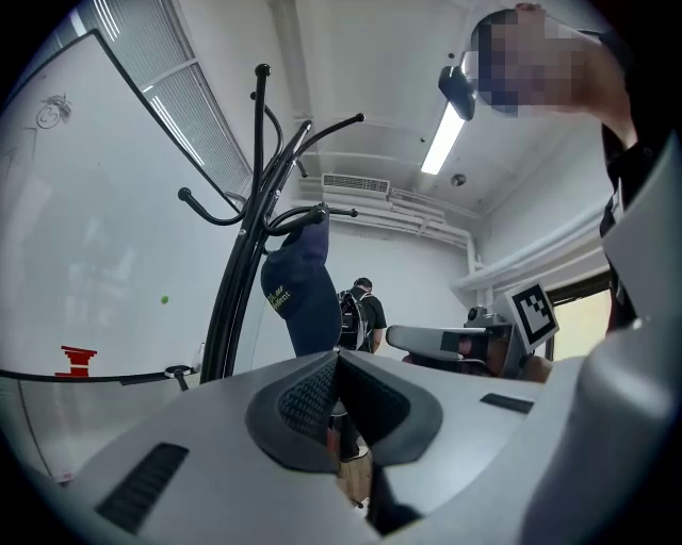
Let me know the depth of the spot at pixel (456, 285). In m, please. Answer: 2.172 meters.
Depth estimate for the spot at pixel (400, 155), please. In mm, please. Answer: 1815 millimeters.
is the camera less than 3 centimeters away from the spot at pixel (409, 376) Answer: No.
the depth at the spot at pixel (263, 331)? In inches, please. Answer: 74.6 inches.
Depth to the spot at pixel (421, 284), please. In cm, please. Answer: 225.3 centimeters.
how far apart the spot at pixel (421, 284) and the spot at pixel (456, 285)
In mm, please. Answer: 594 millimeters.
